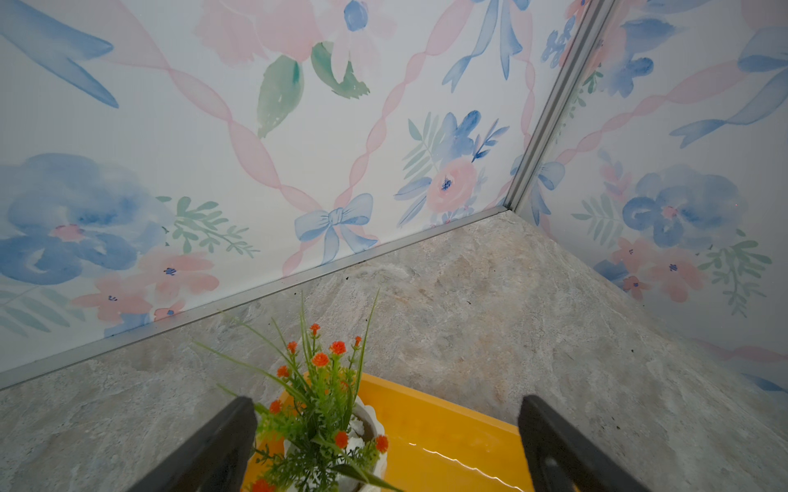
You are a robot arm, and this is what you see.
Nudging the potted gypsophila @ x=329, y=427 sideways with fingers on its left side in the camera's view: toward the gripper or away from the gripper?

toward the gripper

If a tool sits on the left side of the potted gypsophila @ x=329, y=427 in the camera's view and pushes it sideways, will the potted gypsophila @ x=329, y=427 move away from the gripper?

no

